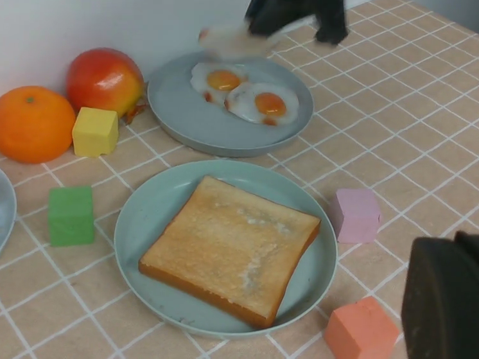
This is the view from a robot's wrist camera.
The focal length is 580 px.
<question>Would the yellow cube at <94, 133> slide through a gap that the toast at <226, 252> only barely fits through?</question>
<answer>yes</answer>
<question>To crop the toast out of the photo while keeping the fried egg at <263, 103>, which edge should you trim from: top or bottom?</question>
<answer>bottom</answer>
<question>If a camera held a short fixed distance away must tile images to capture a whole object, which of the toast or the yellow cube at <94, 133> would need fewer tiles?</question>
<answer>the yellow cube</answer>
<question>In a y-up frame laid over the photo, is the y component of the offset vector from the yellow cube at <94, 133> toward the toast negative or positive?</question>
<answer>negative</answer>
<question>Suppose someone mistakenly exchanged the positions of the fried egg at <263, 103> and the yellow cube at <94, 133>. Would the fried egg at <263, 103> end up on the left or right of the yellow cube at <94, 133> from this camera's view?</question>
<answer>left</answer>
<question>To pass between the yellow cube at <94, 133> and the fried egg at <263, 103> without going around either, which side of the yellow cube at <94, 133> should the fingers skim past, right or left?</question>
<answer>right</answer>
